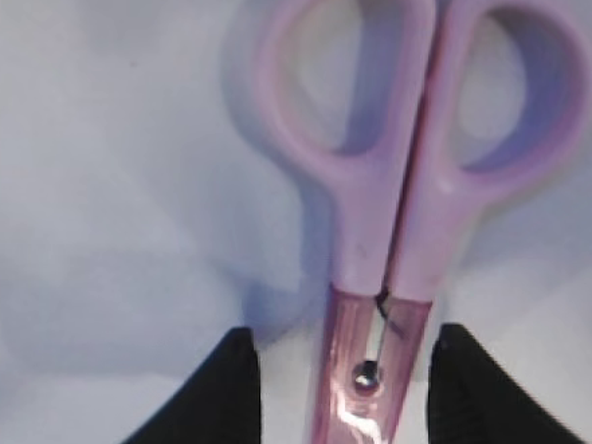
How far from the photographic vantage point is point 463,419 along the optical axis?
0.093m

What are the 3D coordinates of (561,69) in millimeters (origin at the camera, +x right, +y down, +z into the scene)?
(42, -24, 102)

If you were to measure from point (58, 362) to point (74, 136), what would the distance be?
1.81 inches

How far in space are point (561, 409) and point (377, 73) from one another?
0.260ft

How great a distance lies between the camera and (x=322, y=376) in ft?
0.416

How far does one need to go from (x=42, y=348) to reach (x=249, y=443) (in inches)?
1.86

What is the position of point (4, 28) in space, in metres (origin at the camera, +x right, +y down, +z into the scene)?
(-0.044, -0.029, 0.104)

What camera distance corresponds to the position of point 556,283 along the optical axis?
0.119 meters

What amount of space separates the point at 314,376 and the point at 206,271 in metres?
0.030

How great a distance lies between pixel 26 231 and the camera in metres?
0.118

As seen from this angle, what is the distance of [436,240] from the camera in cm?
11.1

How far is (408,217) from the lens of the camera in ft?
0.356

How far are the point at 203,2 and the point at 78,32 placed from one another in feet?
0.065

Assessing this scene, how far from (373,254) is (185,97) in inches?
1.59

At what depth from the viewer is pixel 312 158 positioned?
0.107 m

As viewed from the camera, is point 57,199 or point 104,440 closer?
point 57,199

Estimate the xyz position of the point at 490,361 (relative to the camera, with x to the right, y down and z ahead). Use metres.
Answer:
(0.030, 0.022, 0.101)

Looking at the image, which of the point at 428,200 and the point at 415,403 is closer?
the point at 428,200

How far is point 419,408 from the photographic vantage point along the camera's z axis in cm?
13.3

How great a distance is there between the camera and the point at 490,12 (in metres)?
0.099

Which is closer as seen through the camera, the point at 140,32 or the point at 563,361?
the point at 140,32
